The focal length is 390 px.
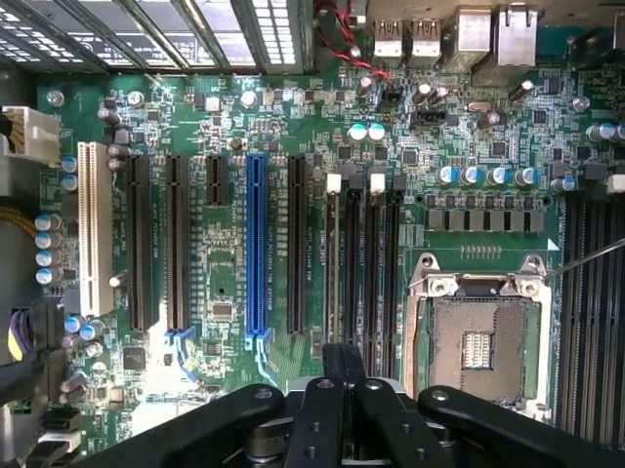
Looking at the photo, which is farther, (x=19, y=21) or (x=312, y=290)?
(x=312, y=290)

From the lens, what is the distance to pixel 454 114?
0.20m

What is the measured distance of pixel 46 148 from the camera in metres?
0.19

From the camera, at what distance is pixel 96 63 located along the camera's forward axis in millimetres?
186

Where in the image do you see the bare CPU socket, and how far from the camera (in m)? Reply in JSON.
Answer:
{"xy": [476, 345], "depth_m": 0.201}

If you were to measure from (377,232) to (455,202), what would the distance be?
44 mm

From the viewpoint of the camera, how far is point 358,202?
0.632 feet

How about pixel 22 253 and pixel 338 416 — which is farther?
pixel 22 253

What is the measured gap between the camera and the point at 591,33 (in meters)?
0.18

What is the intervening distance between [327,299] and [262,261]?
3.9 cm

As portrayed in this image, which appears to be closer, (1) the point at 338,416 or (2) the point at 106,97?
(1) the point at 338,416

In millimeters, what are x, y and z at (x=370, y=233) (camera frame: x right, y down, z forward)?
(30, -3, 198)

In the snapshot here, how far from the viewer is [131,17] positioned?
143 mm

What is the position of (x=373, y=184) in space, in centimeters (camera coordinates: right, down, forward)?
(2.9, -2.5, 18.1)

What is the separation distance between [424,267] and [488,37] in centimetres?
11.1

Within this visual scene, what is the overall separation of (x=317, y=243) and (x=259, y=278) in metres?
0.04

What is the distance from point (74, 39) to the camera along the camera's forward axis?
16.2 cm

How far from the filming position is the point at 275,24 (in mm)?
147
